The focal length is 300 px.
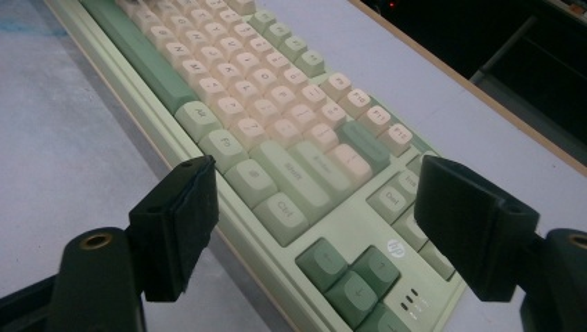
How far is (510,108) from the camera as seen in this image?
1.41m

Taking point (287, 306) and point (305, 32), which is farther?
point (305, 32)

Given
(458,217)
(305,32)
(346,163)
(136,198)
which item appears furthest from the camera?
(305,32)

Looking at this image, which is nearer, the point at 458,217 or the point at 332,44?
the point at 458,217

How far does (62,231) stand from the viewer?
12.9cm

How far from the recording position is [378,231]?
15.7 centimetres

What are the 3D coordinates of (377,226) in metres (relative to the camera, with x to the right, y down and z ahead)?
(0.045, 0.032, 0.159)

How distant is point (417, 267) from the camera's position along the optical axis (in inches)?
5.94

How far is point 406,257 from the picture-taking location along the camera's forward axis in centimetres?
15.3

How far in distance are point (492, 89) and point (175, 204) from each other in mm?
1710

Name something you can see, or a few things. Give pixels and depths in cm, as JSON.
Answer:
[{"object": "dark green arrow keys", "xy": [353, 275], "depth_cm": 13.1}, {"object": "Ctrl key", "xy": [284, 208], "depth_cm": 14.2}]

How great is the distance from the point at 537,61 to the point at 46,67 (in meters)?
1.66

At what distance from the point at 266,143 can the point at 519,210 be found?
4.61 inches

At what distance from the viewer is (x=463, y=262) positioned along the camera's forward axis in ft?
0.26

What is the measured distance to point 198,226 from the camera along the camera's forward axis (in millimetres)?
82

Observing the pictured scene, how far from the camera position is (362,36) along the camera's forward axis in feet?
1.26

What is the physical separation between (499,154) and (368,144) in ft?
0.69

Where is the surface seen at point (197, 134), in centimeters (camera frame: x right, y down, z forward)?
(-5.0, -1.6, 15.8)
